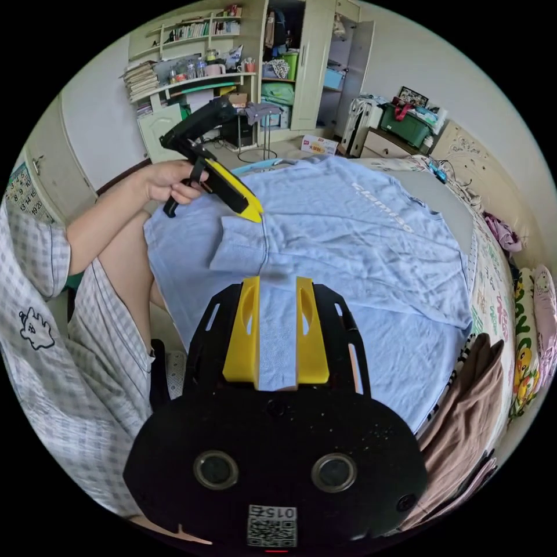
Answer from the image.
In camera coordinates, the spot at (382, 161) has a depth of 0.722 meters.
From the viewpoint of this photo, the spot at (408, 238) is 0.347 meters away.
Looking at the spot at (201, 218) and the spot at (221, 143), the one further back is the spot at (221, 143).
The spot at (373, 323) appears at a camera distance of 0.245 meters.
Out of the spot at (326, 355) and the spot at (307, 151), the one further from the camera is the spot at (307, 151).
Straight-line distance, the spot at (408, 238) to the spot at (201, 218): 0.517 meters.
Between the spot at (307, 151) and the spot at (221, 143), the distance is 1.289 meters.
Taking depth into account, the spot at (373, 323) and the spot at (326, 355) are 0.231 meters apart.
